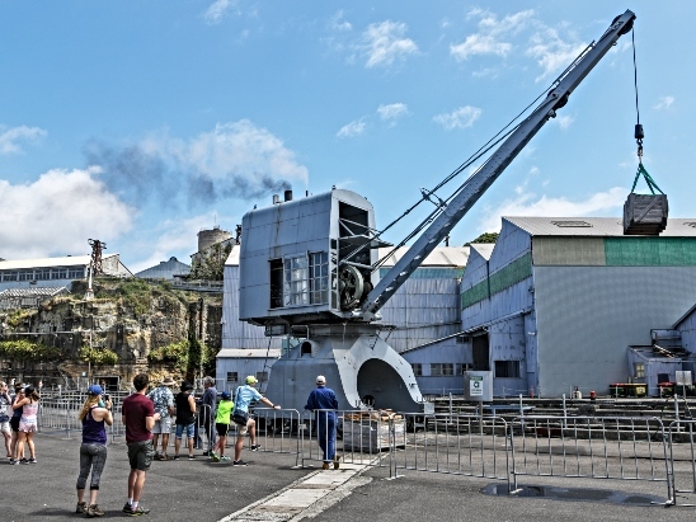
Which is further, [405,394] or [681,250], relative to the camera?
[681,250]

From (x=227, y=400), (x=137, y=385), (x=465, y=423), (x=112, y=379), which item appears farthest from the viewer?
(x=112, y=379)

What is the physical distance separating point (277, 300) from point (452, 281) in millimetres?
31956

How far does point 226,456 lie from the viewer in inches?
565

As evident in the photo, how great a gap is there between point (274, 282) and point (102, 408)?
42.8ft

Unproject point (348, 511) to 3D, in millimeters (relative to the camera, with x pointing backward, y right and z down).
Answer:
(-8782, 7, 3265)

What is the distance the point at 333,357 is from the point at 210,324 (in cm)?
4263

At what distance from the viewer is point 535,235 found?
3647 cm

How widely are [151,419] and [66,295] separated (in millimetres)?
59353

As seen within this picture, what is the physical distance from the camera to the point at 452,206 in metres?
22.0

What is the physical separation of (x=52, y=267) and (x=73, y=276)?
2.96 meters

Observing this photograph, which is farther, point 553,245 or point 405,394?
point 553,245

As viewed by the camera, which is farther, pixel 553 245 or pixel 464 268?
pixel 464 268

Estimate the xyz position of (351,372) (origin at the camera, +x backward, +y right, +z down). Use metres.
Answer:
(-19.45, 0.09, 3.23)

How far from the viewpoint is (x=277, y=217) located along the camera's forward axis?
21573mm

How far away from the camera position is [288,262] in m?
20.9

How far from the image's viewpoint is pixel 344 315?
66.4 ft

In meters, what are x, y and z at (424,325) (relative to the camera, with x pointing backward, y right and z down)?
(-50.59, 5.76, 4.87)

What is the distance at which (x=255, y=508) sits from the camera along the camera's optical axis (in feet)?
29.3

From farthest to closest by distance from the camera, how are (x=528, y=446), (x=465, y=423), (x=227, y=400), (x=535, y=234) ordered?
(x=535, y=234), (x=465, y=423), (x=528, y=446), (x=227, y=400)

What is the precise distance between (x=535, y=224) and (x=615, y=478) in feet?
101

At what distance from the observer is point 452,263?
173 feet

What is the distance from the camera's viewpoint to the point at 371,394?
2199 centimetres
